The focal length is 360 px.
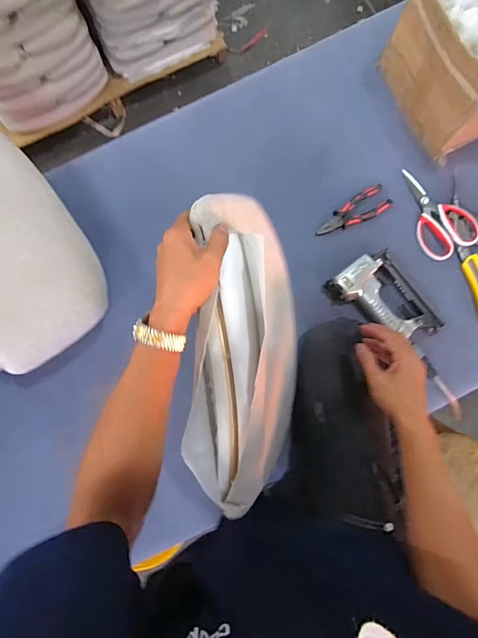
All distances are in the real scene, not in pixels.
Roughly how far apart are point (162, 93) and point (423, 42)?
1248 mm

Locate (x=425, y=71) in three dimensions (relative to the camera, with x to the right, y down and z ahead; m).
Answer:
(0.327, -0.434, 0.633)

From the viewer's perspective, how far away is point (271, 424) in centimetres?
52.6

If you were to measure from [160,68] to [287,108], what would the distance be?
0.980 meters

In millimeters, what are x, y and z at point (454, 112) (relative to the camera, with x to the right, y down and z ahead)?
(365, -352, 618)

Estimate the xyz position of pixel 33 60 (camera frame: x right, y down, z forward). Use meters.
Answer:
(-0.696, -0.876, 1.180)

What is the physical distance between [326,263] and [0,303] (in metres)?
0.577

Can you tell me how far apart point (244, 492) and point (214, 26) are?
1.650m

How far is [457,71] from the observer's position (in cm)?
58.2

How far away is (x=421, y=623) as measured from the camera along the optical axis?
1.269 feet

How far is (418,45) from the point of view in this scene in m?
0.628

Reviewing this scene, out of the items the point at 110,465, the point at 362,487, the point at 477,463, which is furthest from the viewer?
the point at 477,463

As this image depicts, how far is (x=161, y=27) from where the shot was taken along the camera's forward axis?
1.279 meters

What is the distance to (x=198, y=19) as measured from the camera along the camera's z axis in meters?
1.327

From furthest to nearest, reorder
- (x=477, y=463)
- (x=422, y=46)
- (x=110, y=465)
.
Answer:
(x=477, y=463) → (x=422, y=46) → (x=110, y=465)

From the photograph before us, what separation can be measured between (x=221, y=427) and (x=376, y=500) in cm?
24.9

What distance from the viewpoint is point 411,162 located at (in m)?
0.713

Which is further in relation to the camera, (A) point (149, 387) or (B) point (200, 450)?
(B) point (200, 450)

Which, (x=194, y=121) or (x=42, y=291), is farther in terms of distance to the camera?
(x=194, y=121)

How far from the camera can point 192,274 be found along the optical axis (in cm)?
37.3

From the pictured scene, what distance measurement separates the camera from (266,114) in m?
0.723

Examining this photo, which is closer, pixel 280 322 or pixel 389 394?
pixel 389 394

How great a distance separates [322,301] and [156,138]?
17.41 inches
